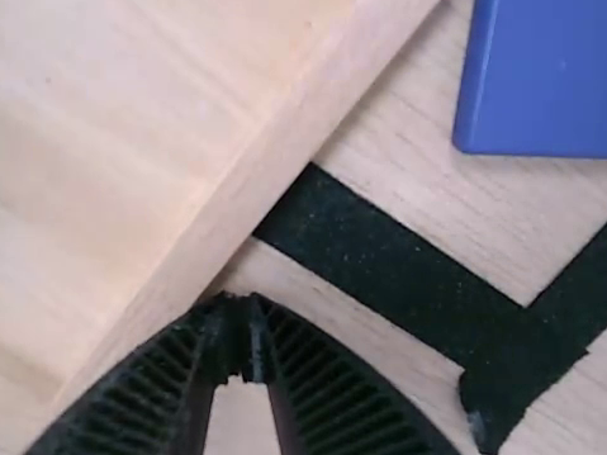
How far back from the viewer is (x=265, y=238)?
11.5cm

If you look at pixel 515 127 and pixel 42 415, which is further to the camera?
pixel 42 415

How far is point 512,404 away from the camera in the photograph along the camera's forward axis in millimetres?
132

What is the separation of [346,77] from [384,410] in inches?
2.25

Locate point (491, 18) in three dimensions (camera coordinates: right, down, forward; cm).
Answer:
(3.0, -3.3, 9.4)

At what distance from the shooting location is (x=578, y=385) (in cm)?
13.3

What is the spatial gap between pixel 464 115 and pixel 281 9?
37 mm

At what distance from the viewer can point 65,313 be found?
0.118m

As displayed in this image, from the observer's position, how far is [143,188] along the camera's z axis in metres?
0.109

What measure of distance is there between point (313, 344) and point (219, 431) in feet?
0.146

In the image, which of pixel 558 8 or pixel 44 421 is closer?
pixel 558 8

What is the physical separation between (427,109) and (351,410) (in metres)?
0.055

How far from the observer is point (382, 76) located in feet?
0.342

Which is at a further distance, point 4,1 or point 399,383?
point 399,383

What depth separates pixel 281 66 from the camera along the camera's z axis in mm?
102

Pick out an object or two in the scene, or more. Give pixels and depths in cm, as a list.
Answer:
- blue triangle (569,52): 9.6 cm

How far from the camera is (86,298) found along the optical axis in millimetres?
117

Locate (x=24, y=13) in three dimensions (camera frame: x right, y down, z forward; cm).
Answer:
(-4.7, -3.6, 9.7)
